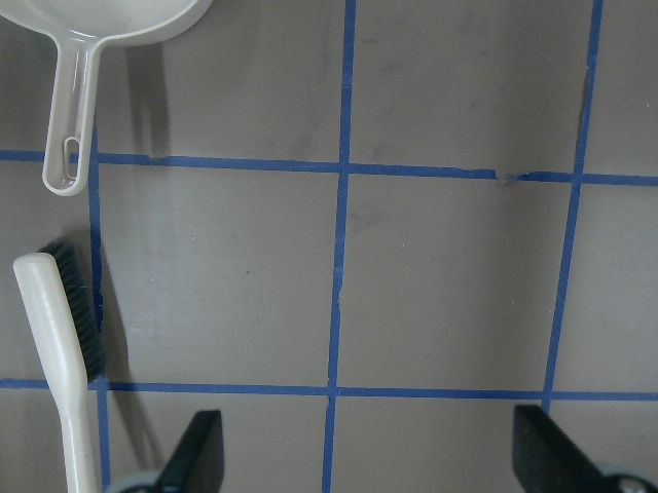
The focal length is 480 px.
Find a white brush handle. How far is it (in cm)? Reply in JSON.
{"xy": [35, 269], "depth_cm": 42.0}
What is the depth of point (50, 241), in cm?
47.5
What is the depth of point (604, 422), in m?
0.535
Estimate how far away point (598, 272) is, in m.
0.503
